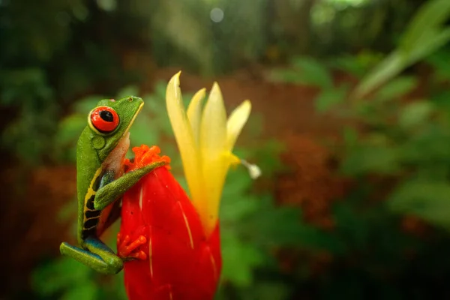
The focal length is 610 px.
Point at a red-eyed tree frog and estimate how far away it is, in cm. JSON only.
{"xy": [103, 181], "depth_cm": 18.0}
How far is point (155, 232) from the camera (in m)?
0.17
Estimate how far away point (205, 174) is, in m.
0.19
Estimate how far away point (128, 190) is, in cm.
17.8
